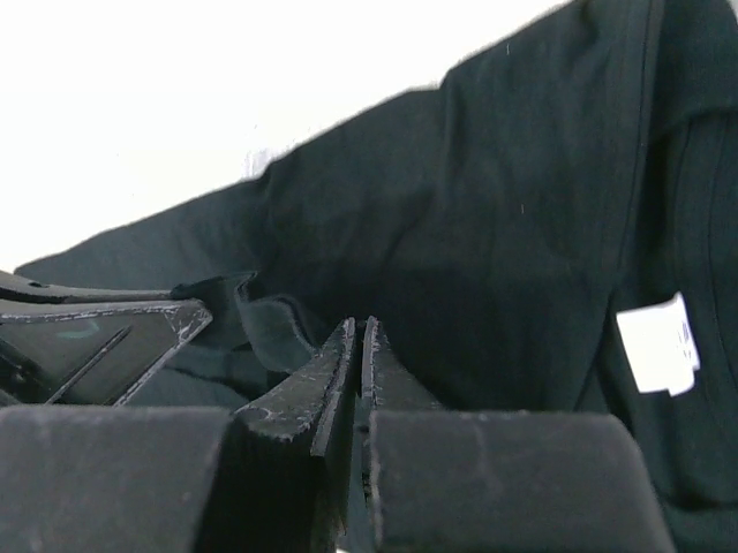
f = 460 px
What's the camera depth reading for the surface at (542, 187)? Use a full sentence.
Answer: The distance from the camera to the surface at (542, 187) comes out to 18.7 centimeters.
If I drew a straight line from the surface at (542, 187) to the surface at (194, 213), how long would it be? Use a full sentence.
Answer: The estimated distance from the surface at (194, 213) to the surface at (542, 187) is 25.3 centimeters.
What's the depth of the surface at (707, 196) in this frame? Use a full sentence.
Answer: The surface at (707, 196) lies at roughly 15.9 centimeters from the camera.
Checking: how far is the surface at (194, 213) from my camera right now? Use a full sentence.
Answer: In this image, the depth of the surface at (194, 213) is roughly 33.6 centimeters.
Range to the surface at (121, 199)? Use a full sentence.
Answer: From the lens, the surface at (121, 199) is about 39.1 centimeters away.
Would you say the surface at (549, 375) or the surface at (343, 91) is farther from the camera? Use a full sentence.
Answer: Looking at the surface at (549, 375) and the surface at (343, 91), the one further back is the surface at (343, 91).
